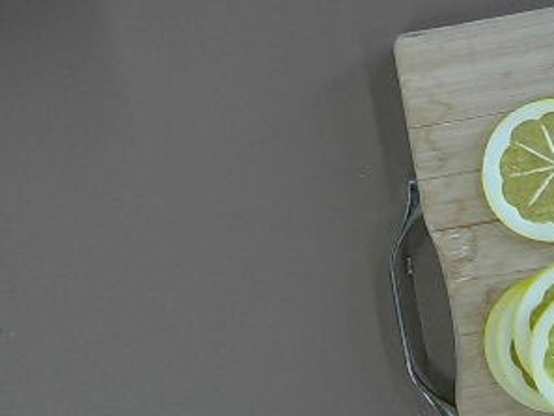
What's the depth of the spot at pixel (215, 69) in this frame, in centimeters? around 38.5 cm
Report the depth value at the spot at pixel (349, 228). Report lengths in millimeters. around 381 mm
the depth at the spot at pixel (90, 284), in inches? around 15.6 in
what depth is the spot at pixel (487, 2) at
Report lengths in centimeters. around 36.8 cm
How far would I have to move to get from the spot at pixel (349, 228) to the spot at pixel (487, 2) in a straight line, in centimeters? around 11.6 cm
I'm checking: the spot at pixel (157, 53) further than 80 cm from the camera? no
